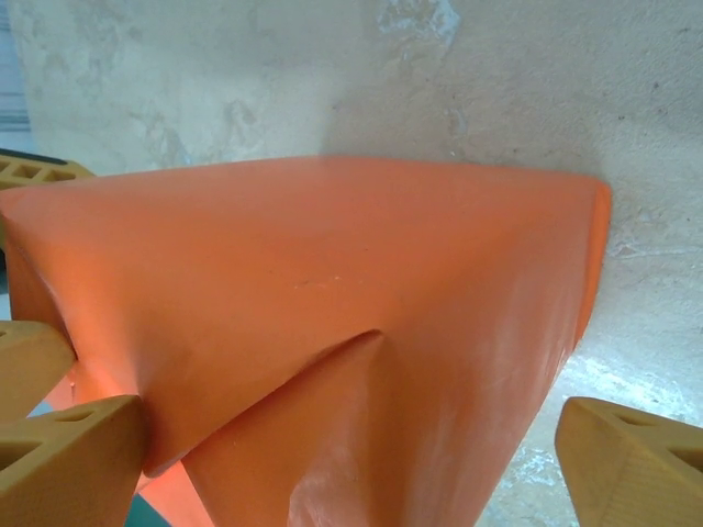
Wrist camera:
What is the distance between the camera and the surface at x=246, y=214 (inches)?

Roughly 4.2 in.

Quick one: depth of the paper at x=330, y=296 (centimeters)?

It's about 7.0 cm away.

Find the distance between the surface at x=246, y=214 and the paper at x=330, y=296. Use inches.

They're about 1.8 in apart.

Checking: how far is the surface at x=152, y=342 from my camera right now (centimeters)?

It's roughly 8.1 cm from the lens.

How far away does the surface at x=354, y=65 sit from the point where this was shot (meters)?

Roughly 0.218 m from the viewpoint.

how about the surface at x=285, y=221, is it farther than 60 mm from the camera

Yes.

